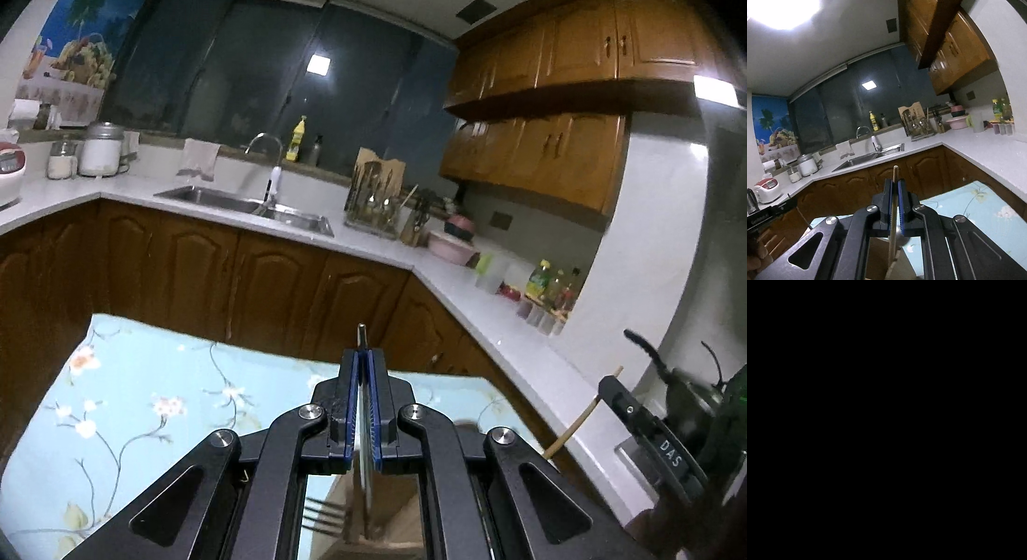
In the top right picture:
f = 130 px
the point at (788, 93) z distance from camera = 1.84 m
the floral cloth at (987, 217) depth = 0.24 m
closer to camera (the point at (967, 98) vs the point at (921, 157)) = the point at (921, 157)
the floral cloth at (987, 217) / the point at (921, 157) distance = 0.89 m
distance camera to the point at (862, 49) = 1.62 m
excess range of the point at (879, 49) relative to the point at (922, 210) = 1.64 m
